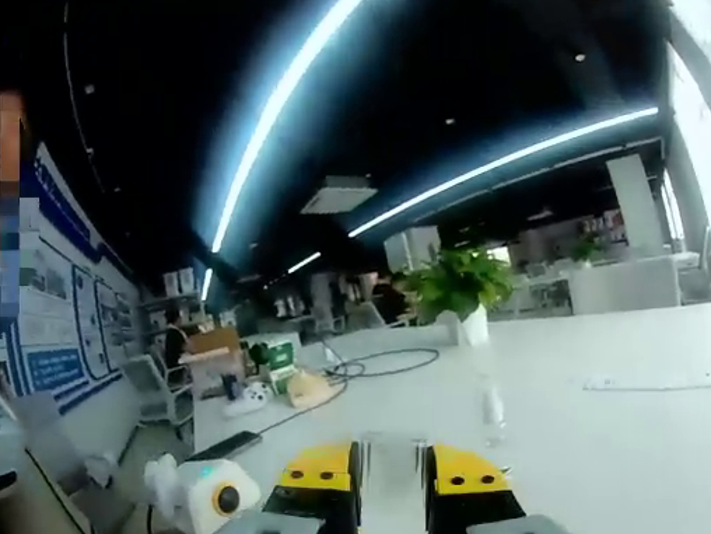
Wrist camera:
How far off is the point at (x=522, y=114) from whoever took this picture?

It's about 99.5 in away.

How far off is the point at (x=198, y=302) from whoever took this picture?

It's about 188.7 in away.

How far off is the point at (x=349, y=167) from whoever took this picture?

It's about 137.8 in away.

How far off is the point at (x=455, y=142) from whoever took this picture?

It's about 122.6 in away.

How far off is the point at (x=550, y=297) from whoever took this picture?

It's about 116.8 in away.

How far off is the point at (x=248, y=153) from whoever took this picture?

It's about 100.6 in away.

